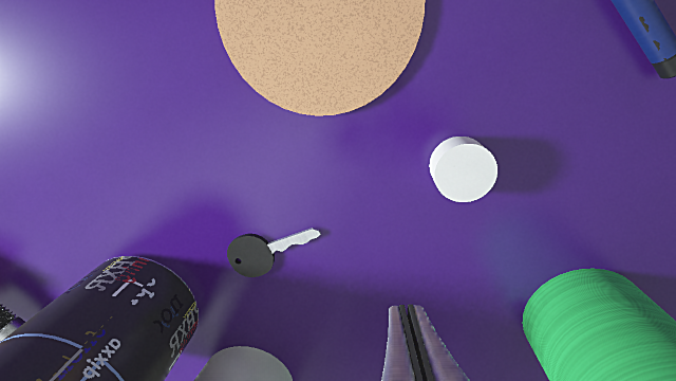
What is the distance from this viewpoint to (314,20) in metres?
0.17

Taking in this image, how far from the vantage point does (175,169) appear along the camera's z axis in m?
0.21

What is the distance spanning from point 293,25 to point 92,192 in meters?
0.15

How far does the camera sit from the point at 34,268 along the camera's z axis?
0.789ft

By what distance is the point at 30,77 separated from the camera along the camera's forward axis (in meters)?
0.20

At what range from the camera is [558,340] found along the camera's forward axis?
0.18 metres

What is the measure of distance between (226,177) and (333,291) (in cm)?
9.3

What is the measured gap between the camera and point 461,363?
237 millimetres

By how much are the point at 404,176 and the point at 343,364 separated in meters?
0.14

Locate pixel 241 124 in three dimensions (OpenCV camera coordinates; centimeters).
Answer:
(-5.1, -3.5, 19.5)

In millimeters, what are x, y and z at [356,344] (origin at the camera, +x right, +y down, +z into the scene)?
(12, 99, 239)

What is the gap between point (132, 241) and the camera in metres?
0.23

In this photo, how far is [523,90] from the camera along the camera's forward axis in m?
0.18

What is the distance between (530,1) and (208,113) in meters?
0.16

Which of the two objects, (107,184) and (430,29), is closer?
(430,29)

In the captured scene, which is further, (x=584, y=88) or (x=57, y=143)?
(x=57, y=143)

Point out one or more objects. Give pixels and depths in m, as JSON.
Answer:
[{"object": "cap", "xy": [463, 168], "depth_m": 0.176}, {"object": "coaster", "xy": [320, 49], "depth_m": 0.175}, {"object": "can", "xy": [106, 327], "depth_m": 0.176}, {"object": "key", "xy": [262, 251], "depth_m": 0.217}]
